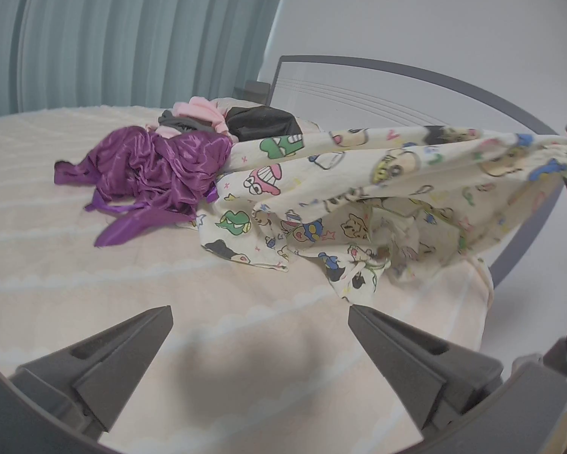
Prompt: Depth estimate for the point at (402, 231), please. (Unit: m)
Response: The point at (402, 231) sits about 0.225 m away.

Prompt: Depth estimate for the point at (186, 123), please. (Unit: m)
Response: That's 0.300 m.

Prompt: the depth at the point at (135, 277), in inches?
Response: The camera is 6.3 in from the point at (135, 277).

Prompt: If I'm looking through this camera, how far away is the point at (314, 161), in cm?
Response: Estimated at 17.2 cm.

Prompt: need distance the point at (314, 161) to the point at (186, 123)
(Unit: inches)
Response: Around 10.7 in.

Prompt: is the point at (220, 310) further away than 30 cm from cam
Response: no

